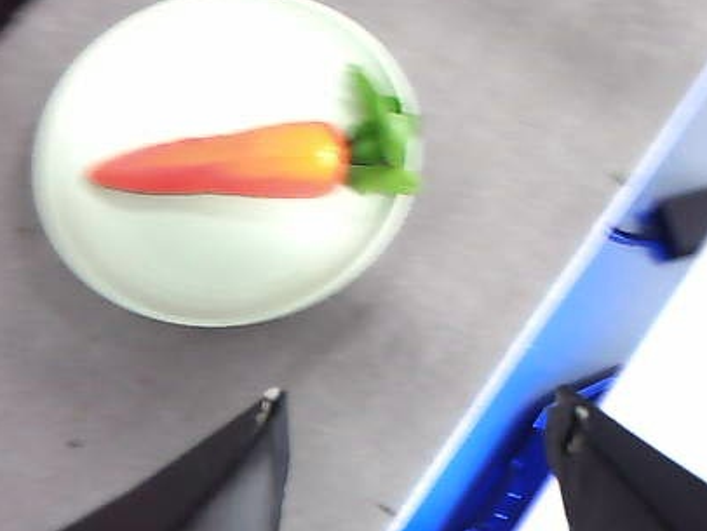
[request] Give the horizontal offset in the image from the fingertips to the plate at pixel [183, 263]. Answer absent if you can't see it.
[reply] left 12.6cm
